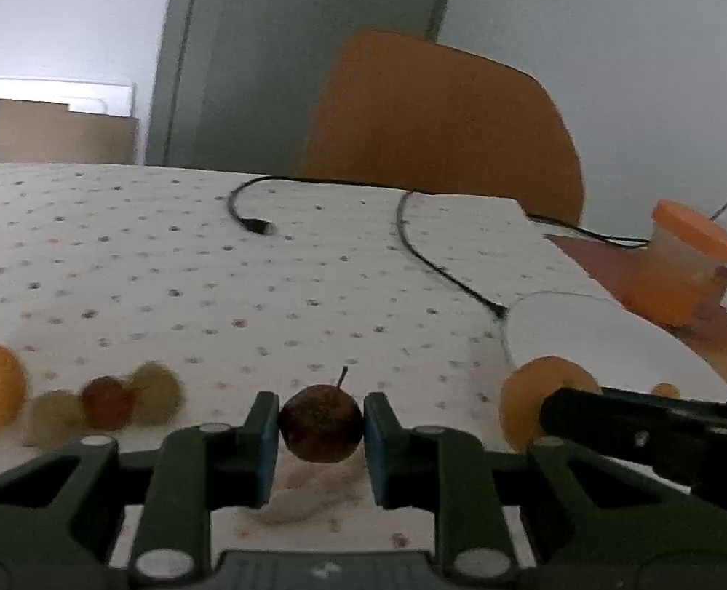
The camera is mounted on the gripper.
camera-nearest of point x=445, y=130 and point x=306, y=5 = point x=445, y=130
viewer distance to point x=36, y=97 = 130.5 centimeters
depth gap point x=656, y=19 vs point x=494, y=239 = 39.3 centimeters
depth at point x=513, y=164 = 81.4 centimeters
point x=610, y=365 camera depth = 36.7 centimeters
